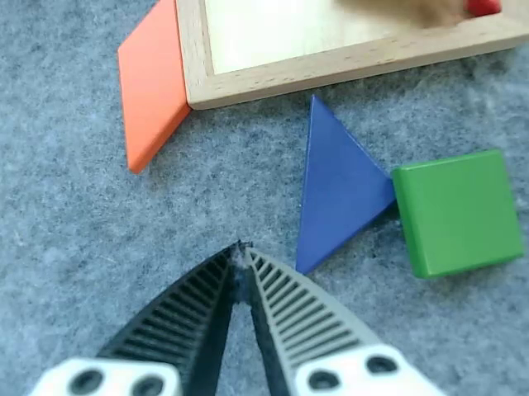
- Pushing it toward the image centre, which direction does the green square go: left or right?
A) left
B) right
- A
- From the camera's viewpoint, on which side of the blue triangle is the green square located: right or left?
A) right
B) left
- A
